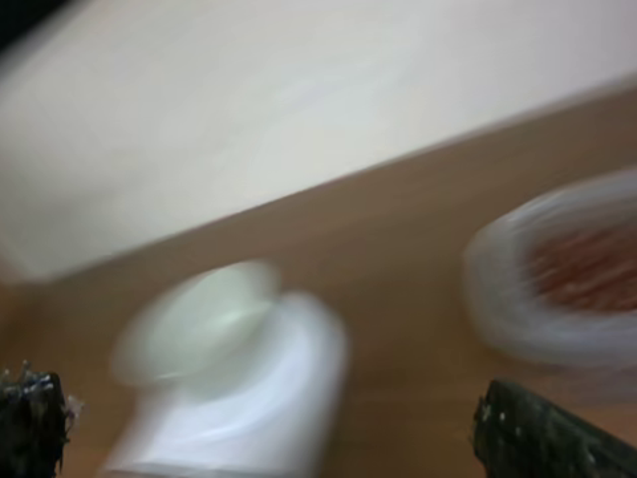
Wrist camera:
Can you estimate how far the spot at (171, 424) is from the spot at (94, 214)?
(A) 0.421 metres
(B) 0.618 metres
Answer: B
The spot at (94, 214) is further than the spot at (0, 429) by how much?
(A) 0.747 metres
(B) 1.466 metres
(C) 0.381 metres
Answer: A
Assess if the spot at (104, 23) is at a larger distance from the camera than the spot at (171, 424).
(A) No
(B) Yes
Answer: B
